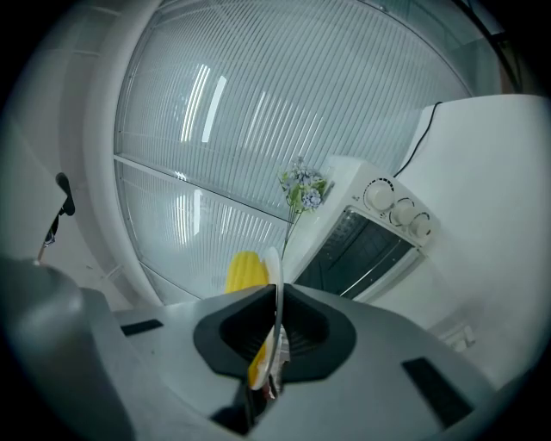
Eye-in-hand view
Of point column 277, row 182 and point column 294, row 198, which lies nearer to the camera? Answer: Point column 294, row 198
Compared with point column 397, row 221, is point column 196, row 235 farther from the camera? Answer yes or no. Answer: Yes
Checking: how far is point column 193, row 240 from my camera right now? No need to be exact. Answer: 28in
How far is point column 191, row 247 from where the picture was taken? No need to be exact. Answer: 29in
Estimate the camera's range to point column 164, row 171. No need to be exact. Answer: 20in
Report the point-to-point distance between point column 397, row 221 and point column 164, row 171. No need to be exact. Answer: 35in
